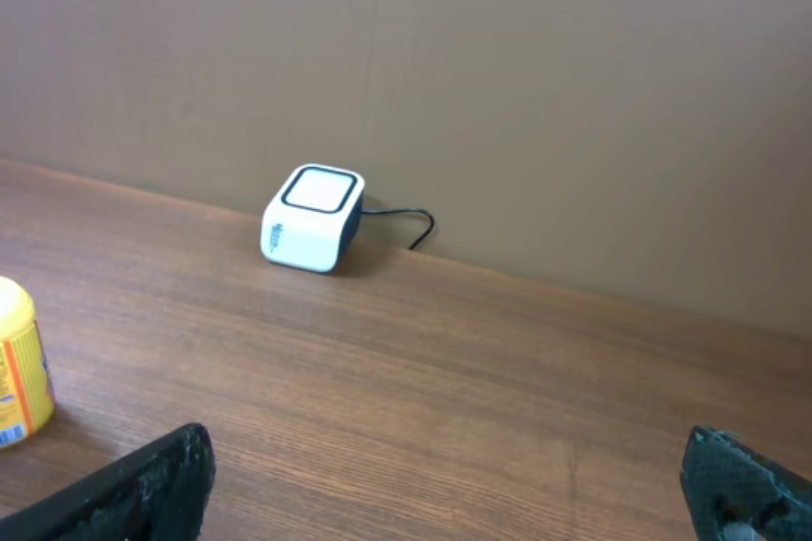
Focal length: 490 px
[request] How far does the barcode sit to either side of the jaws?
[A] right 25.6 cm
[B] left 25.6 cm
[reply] B
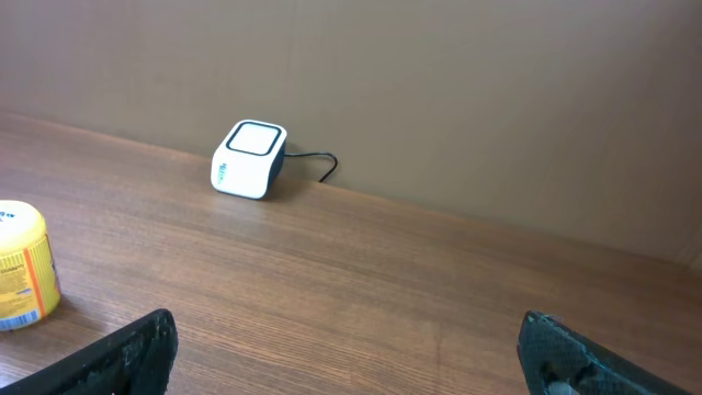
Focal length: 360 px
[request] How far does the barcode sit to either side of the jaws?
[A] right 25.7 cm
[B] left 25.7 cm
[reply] B
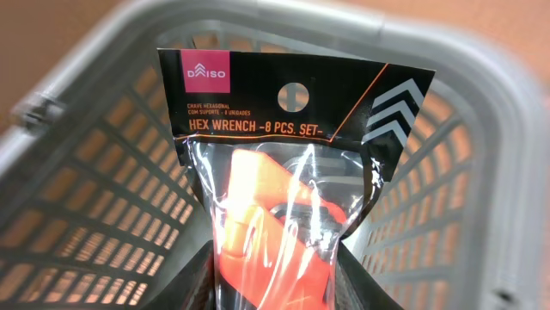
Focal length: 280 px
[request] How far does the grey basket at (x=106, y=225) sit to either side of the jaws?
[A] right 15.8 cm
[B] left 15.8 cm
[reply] B
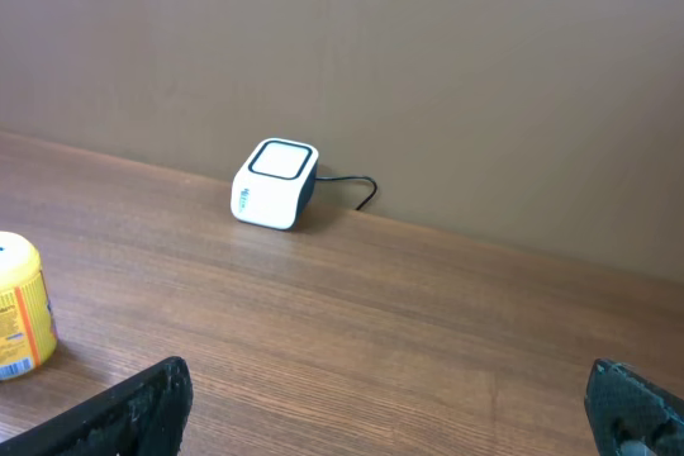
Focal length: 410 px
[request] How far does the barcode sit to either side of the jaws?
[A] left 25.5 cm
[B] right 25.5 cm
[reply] A
